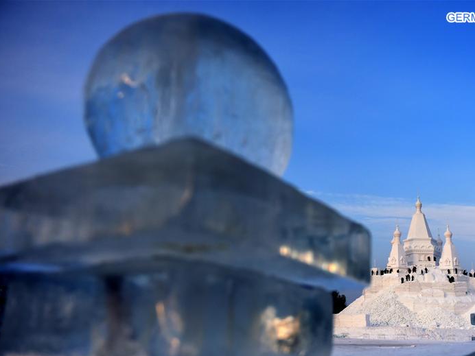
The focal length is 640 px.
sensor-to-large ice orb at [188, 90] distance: 1.87 metres
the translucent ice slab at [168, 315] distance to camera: 1.84 metres
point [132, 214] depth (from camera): 1.83 metres
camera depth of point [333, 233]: 1.89 metres
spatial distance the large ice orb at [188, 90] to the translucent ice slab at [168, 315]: 0.65 metres
